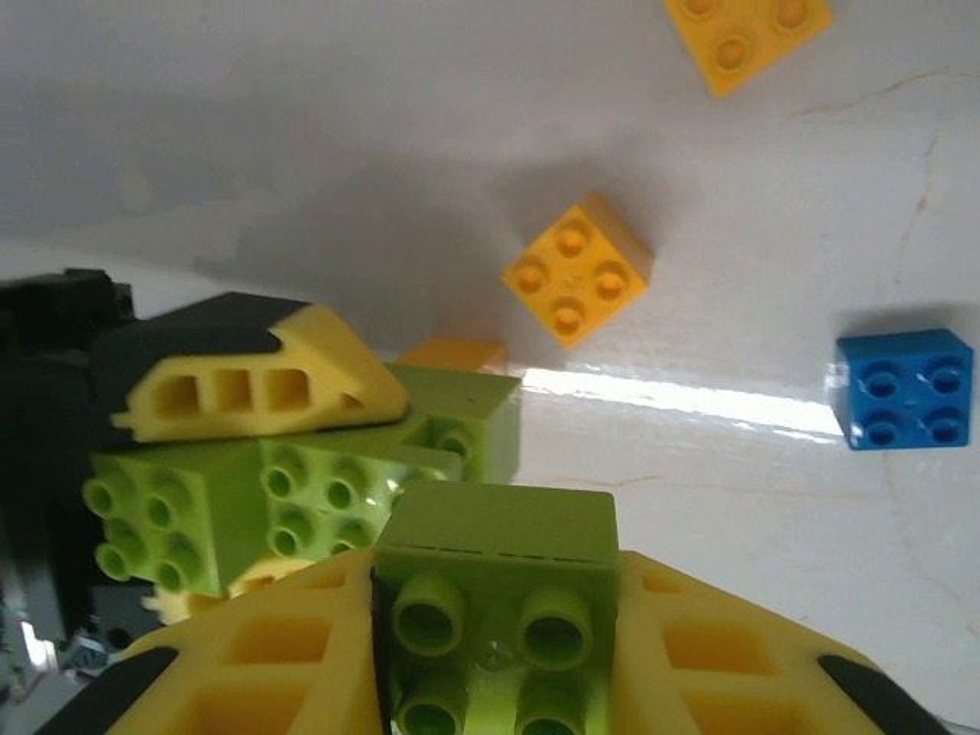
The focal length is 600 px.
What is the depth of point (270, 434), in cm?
14.2
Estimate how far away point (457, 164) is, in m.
0.210
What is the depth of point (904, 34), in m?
0.161
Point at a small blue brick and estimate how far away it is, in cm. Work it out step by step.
Position in the image: (904, 386)
Edges: (900, 334), (904, 447)
Size in the image = sqrt((904 - 900)^2 + (447 - 334)^2) = 113 px
Physical size: about 3.5 cm
Depth = focal length * physical size / size in the image = 600 * 3.5 / 113 = 18.6 cm
